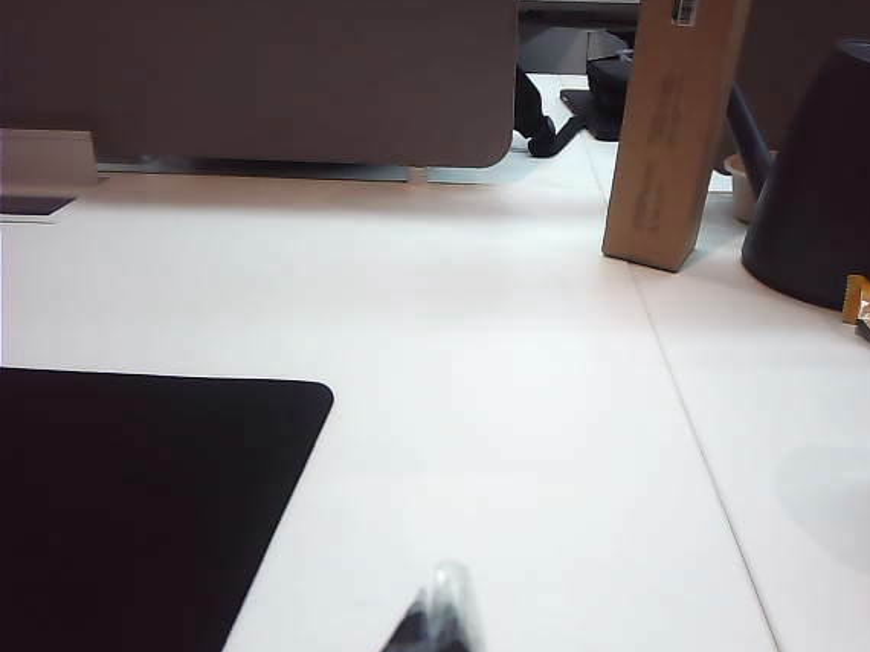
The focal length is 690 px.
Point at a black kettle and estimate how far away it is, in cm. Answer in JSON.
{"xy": [857, 167], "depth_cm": 48.6}
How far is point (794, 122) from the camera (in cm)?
52.7
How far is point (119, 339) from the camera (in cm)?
44.8
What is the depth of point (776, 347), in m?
0.47
